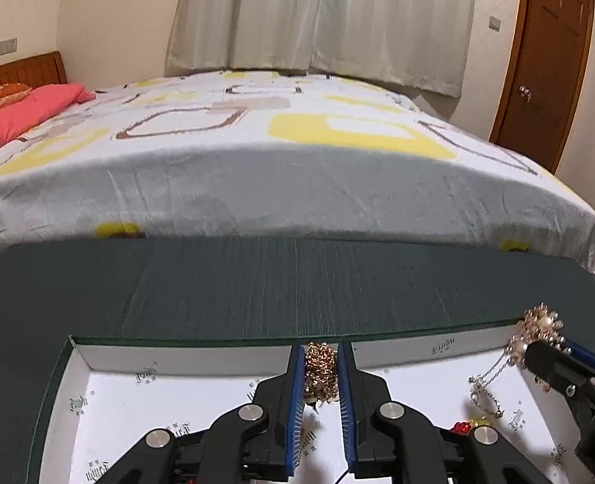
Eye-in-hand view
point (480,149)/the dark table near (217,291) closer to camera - The dark table near (217,291).
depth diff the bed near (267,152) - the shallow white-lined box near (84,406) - 20 centimeters.
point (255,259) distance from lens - 31 centimeters.
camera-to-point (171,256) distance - 31 centimeters.
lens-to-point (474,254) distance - 35 centimeters.
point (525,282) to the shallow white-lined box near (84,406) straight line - 46 centimeters.
